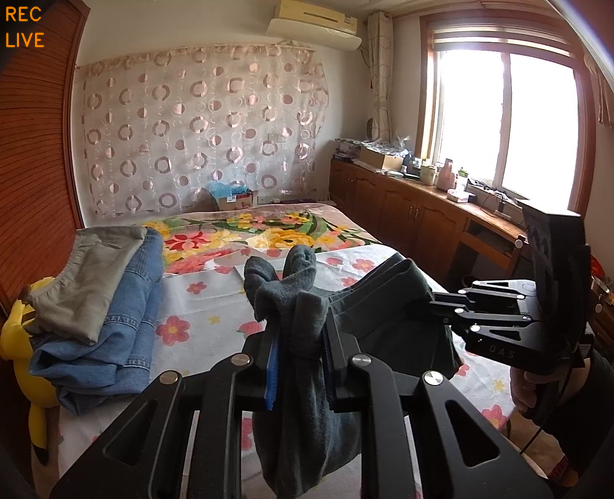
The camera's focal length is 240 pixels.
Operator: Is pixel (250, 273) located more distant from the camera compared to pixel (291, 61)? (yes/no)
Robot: No.
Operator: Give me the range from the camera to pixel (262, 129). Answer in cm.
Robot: Looks like 176 centimetres.
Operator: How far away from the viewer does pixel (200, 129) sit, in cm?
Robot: That's 155 centimetres.
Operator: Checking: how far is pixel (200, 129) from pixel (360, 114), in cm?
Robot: approx 152 centimetres
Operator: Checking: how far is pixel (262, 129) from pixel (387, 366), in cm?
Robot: I'd say 206 centimetres.
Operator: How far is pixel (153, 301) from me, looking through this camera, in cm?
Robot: Pixel (153, 301) sits about 29 centimetres away.
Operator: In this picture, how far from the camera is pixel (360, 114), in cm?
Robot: Approximately 201 centimetres.
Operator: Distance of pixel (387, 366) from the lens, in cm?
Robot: It's 7 centimetres away.
